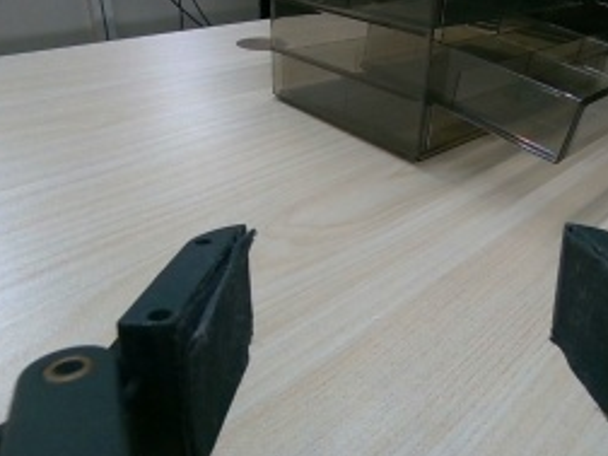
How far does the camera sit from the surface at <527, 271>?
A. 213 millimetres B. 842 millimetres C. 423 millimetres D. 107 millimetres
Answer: A. 213 millimetres
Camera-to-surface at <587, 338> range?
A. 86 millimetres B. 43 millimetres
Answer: A. 86 millimetres
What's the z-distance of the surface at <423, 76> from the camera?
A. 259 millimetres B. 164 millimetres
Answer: A. 259 millimetres
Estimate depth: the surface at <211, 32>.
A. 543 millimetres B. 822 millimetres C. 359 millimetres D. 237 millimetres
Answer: A. 543 millimetres
